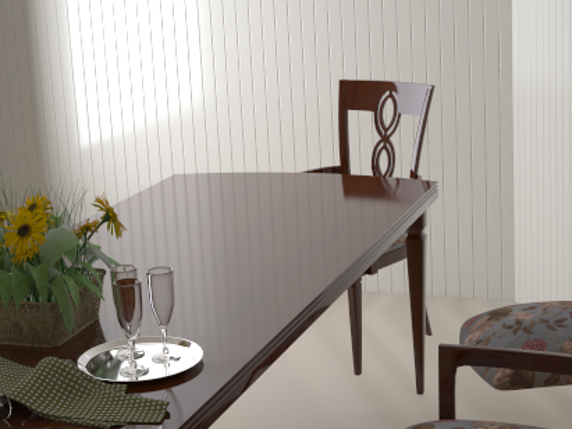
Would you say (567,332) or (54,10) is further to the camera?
(54,10)

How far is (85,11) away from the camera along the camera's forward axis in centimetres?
490

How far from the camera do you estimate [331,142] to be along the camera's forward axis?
467 cm

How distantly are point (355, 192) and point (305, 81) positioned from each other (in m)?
1.67

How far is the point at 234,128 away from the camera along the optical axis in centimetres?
480

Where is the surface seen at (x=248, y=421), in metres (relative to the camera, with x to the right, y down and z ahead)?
(-0.11, 0.60, 3.62)

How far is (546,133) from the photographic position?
414 cm

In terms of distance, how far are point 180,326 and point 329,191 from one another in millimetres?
1020

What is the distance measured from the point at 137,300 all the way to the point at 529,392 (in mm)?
2129

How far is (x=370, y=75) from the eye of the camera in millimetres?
4555

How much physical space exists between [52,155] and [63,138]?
9cm

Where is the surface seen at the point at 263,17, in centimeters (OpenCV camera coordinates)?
(-9, -75, 464)

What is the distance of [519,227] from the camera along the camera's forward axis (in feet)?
14.6

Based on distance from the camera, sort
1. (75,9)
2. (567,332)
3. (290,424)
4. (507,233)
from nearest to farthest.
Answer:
(567,332)
(290,424)
(507,233)
(75,9)

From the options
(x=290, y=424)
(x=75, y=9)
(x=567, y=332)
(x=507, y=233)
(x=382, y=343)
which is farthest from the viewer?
(x=75, y=9)

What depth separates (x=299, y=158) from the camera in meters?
4.73

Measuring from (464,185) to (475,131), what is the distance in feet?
0.68

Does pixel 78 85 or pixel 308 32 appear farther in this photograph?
pixel 78 85

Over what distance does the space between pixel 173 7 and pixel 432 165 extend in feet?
3.86

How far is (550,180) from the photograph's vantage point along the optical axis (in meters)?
4.15

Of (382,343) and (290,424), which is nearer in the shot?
(290,424)

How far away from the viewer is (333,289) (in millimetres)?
2351

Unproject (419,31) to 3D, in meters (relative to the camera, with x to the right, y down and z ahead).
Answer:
(0.48, -0.66, 4.45)
